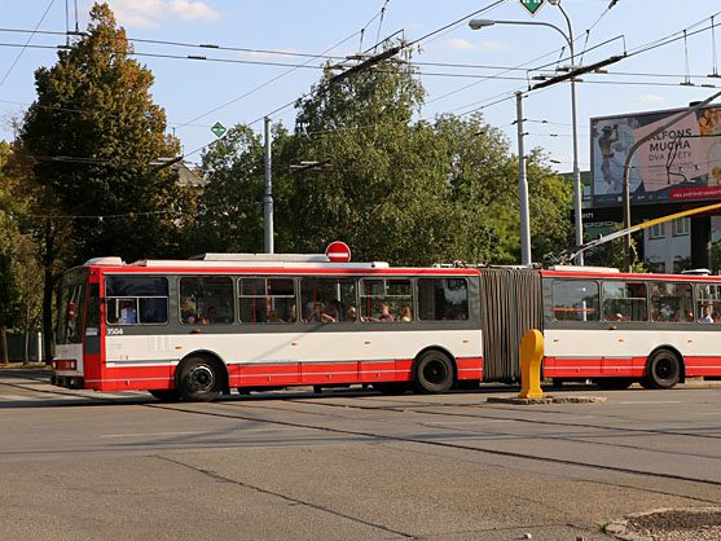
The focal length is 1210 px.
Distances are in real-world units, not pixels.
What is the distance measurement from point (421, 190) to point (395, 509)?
3855cm

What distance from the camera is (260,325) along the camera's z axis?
2608 cm

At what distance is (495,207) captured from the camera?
6194 cm

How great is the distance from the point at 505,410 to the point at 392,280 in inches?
270

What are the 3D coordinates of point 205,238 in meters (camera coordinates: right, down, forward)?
(-6.48, -1.32, 51.17)

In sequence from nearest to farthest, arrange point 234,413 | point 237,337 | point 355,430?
point 355,430 → point 234,413 → point 237,337

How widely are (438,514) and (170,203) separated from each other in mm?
42461

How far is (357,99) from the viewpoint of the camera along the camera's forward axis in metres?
50.8

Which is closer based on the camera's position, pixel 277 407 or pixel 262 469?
pixel 262 469

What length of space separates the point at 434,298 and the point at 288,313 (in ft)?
12.2

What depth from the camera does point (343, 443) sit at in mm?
15327

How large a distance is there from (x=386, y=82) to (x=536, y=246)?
95.3 feet

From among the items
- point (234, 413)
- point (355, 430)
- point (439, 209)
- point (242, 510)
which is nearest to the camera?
point (242, 510)

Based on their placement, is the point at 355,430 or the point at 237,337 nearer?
the point at 355,430

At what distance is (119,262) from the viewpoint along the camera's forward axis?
25.1 meters

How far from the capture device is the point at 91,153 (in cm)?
4858

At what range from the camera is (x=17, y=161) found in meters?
51.3

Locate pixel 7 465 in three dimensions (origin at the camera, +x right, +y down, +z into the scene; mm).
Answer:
(-3757, 2076, 13121)

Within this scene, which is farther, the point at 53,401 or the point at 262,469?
the point at 53,401

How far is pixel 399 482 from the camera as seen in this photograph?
1144cm

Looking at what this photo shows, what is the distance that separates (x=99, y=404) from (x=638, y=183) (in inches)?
1156

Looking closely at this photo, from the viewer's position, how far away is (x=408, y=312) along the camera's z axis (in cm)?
2790

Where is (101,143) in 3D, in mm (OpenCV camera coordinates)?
(-10213, -5038, 48624)
